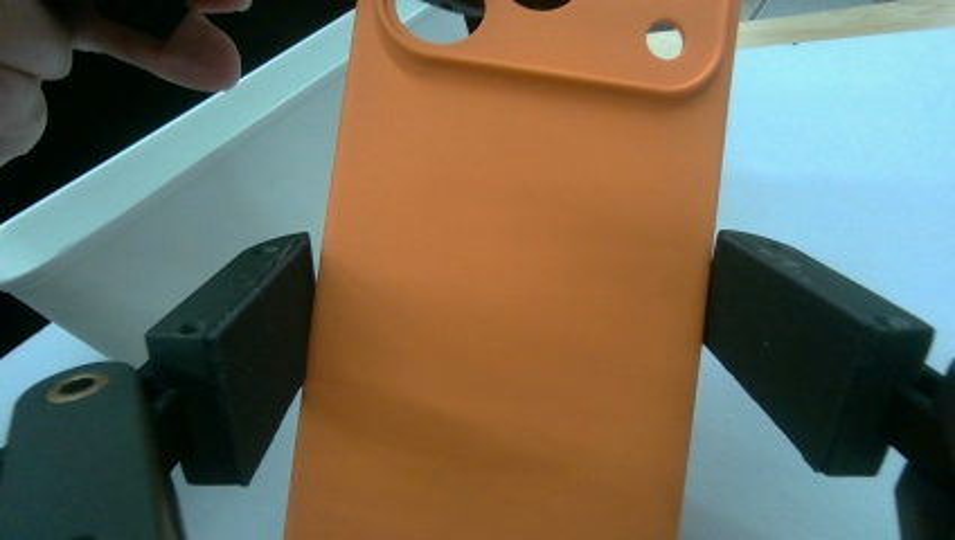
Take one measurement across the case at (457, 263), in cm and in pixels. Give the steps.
Actual size ≈ 7.0 cm
Edges: (323, 247), (705, 293)
Apparent size = √((705 − 323)² + (293 − 247)²) = 385 px
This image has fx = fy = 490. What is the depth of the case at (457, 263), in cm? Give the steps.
Depth = focal length × actual size / apparent size = 490 × 7.0 / 385 = 8.9 cm
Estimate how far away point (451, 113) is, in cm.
8.8
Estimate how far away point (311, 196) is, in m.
0.248
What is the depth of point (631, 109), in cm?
8.8
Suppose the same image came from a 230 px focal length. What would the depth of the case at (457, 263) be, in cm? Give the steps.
Depth = focal length × actual size / apparent size = 230 × 7.0 / 385 = 4.2 cm
